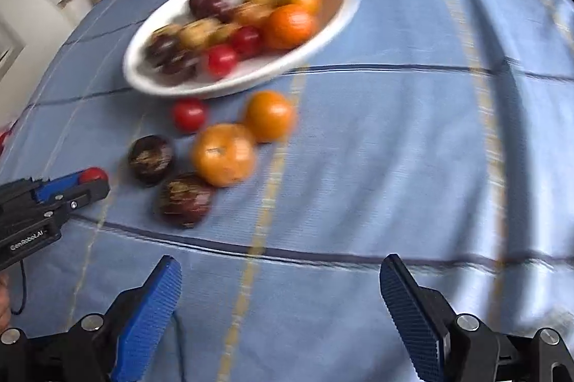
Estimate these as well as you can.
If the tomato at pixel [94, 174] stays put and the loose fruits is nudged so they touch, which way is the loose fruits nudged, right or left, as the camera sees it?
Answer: left
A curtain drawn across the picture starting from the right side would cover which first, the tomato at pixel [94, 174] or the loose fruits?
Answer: the loose fruits
